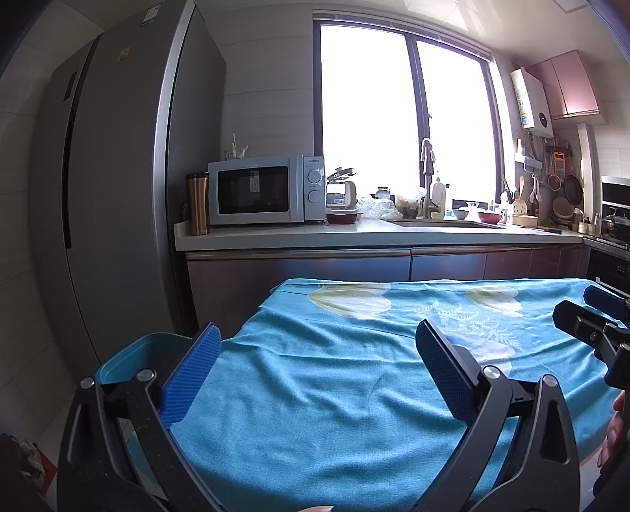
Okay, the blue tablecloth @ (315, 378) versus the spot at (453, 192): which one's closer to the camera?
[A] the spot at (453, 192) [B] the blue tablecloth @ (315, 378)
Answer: B
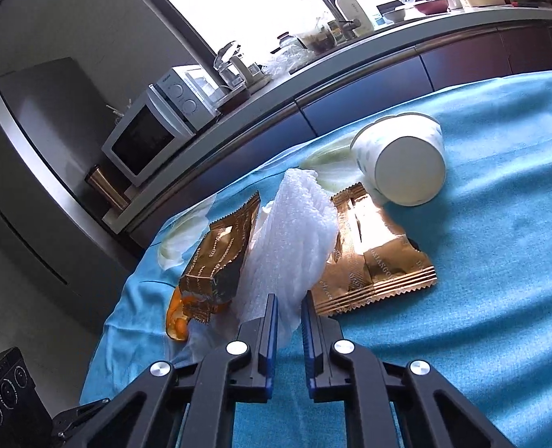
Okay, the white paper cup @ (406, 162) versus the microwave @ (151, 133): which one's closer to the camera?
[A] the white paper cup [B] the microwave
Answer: A
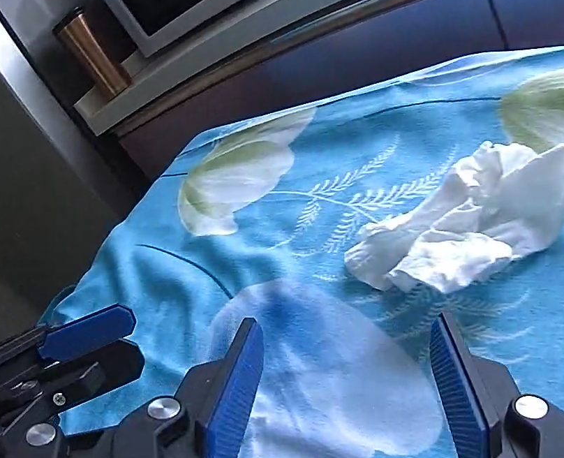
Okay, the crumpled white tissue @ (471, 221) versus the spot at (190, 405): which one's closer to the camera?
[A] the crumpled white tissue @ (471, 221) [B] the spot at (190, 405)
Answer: B
